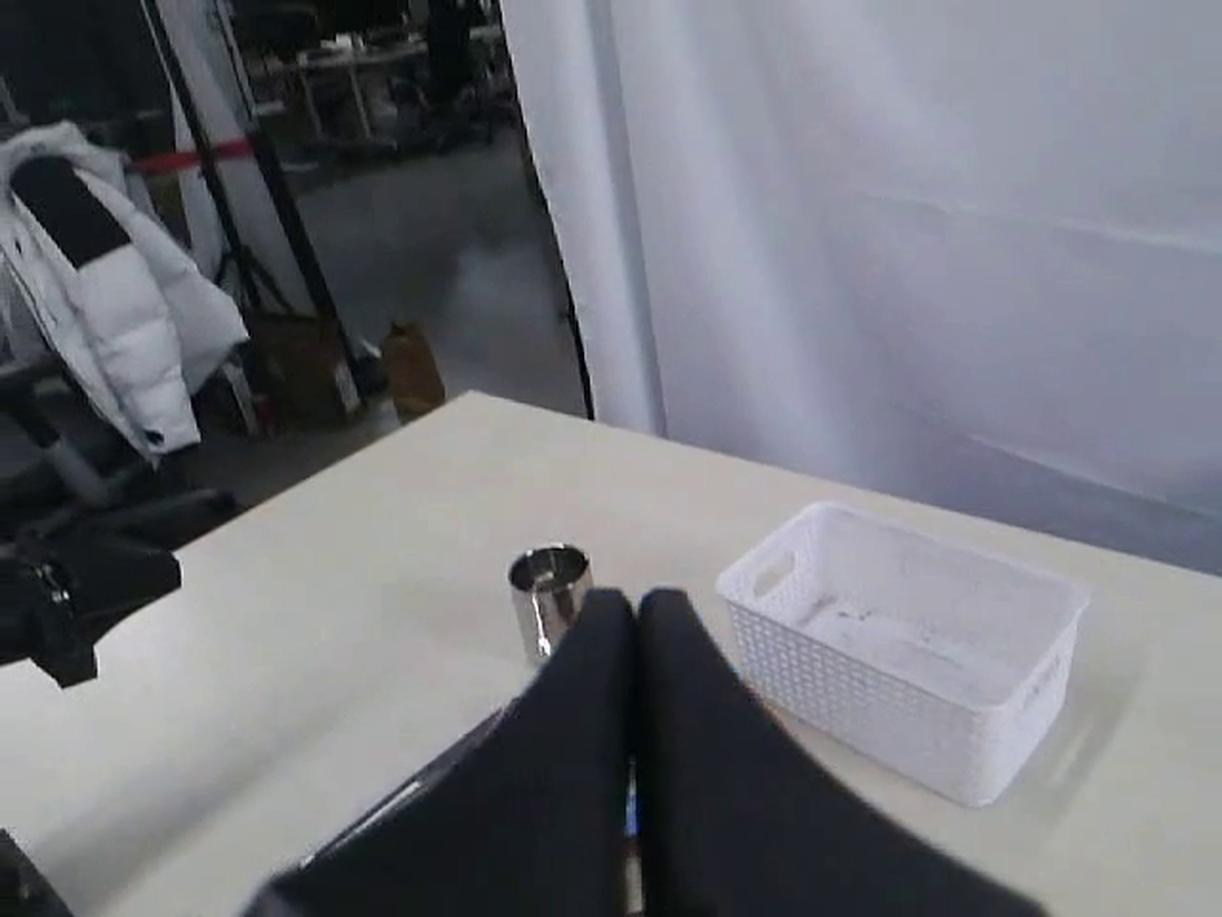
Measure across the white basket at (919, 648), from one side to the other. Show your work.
Actual size ≈ 16.6 cm
Edge pixels: (842, 739), (940, 543)
Apparent size = sqrt((940 - 842)^2 + (739 - 543)^2) = 219 px
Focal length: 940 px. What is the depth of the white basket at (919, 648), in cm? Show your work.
Depth = focal length * actual size / apparent size = 940 * 16.6 / 219 = 71.3 cm
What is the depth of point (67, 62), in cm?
325.5
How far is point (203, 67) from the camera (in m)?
3.53
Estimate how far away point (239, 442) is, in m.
3.50
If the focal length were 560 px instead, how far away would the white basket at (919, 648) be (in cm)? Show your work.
Depth = focal length * actual size / apparent size = 560 * 16.6 / 219 = 42.4 cm
